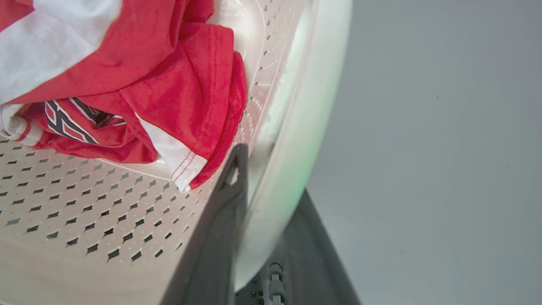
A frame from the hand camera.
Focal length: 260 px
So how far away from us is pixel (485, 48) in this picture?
That's 35.8cm.
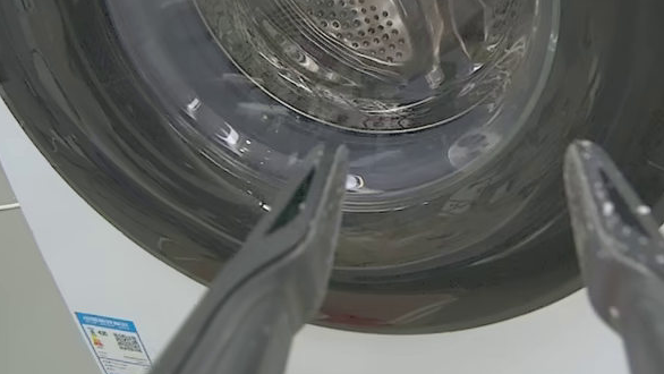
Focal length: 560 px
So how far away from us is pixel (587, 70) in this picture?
That's 29.9cm.
